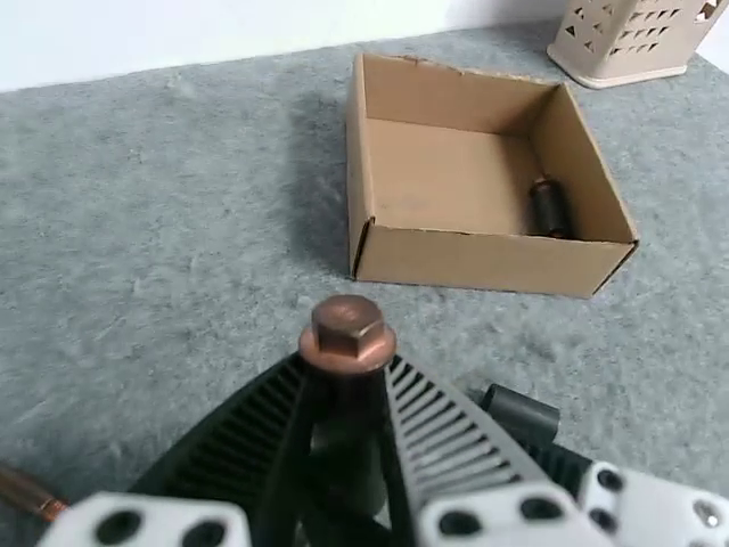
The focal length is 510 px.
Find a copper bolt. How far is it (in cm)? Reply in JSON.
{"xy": [347, 339], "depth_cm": 10.4}
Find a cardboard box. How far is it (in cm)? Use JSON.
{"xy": [449, 145], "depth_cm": 37.9}
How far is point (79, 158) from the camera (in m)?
0.31
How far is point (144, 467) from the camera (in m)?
0.21
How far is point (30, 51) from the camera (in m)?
0.33
